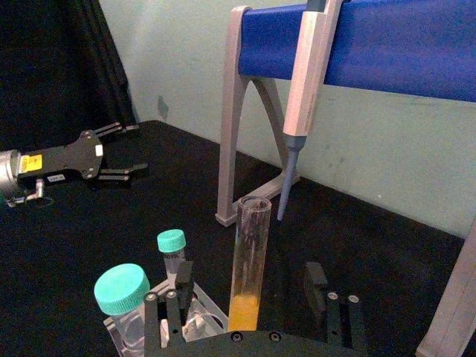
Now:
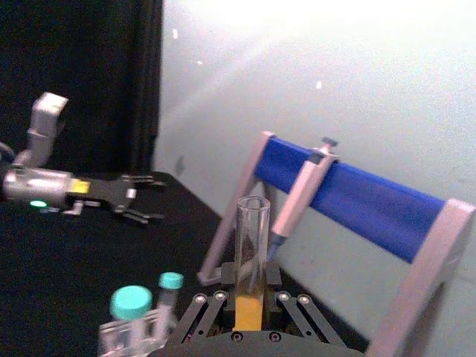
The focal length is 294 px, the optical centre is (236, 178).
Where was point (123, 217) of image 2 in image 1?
[100, 181]
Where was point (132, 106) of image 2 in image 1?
[85, 58]
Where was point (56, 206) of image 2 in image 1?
[16, 195]
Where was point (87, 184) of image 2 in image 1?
[40, 156]
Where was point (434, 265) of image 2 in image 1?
out of view
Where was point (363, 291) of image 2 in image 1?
[416, 174]
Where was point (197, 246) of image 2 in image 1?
[206, 185]
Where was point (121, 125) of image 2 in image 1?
[83, 84]
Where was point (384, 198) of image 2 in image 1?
[446, 19]
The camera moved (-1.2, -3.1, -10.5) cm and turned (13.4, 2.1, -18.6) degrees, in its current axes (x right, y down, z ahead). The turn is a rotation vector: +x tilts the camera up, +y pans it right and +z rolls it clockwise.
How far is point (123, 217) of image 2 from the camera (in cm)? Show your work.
In image 1: (100, 181)
Lens distortion: small
Corrected for the turn = (100, 181) rotated by (-13.4, -2.1, 18.6) degrees = (80, 203)
Disparity in x = 80 - 123 = -43 px
Pixels from centre = 80 - 236 = -156 px
Depth = (focal length * move right - pixels from centre * move ahead) / disparity = (294 * (-1.2) - (-156) * (-10.5)) / (-43) = (-352.8 - 1638) / (-43) = -1990.8 / (-43) = 46.3 cm
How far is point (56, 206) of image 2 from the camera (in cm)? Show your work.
In image 1: (16, 195)
Lens distortion: small
Corrected for the turn = (16, 195) rotated by (-13.4, -2.1, 18.6) degrees = (-9, 189)
Disparity in x = -9 - 56 = -65 px
Pixels from centre = -9 - 236 = -245 px
Depth = (focal length * move right - pixels from centre * move ahead) / disparity = (294 * (-1.2) - (-245) * (-10.5)) / (-65) = (-352.8 - 2572.5) / (-65) = -2925.3 / (-65) = 45.0 cm
